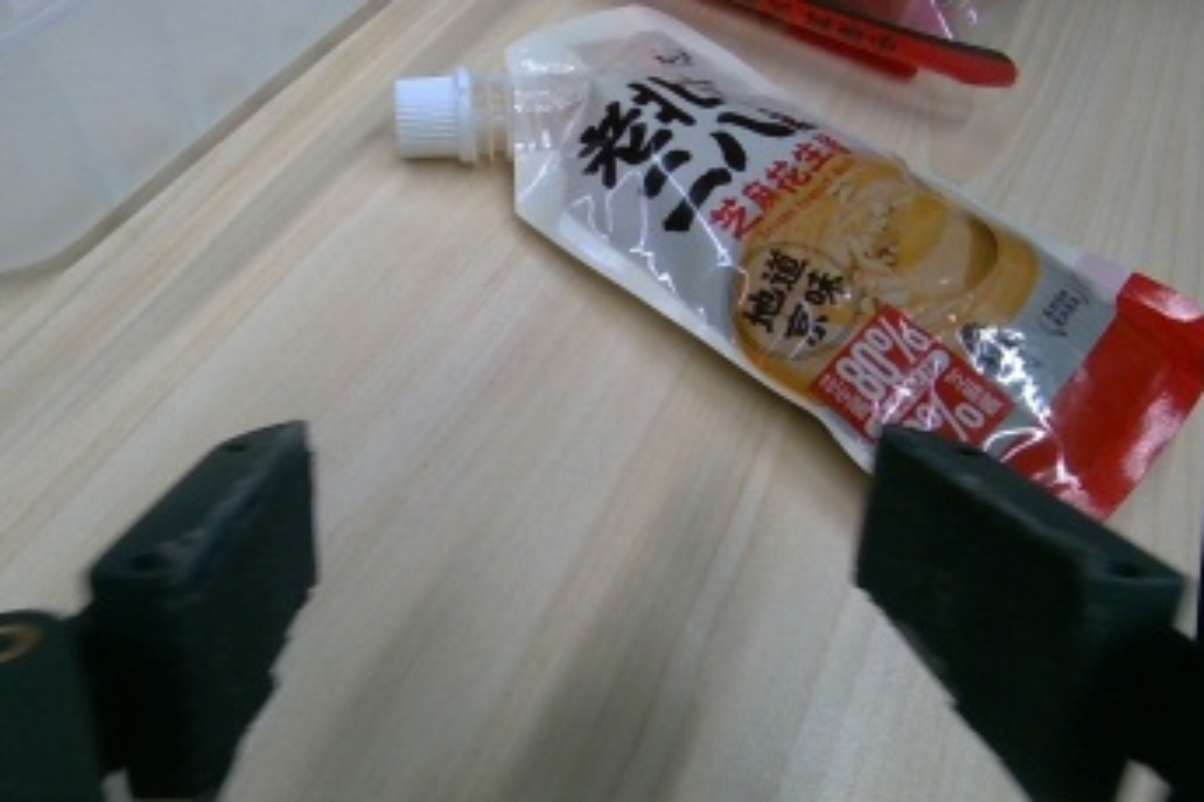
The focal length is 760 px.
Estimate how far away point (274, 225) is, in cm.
17.0
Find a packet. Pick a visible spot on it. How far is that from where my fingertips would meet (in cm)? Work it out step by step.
Where the fingertips would meet: pixel (586, 471), depth ≈ 11.4 cm
Packet: pixel (894, 309), depth ≈ 14.6 cm
Ahead = object depth − fingertip depth = 14.6 − 11.4 = 3.2 cm
Right of the fingertips ≈ 6.2 cm
Down from the fingertips ≈ -2.9 cm
Total distance = √(ahead² + right² + down²) = √(3.2² + 6.2² + (-2.9)²) = 7.6 cm
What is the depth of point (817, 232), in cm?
15.4
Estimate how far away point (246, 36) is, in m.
0.17
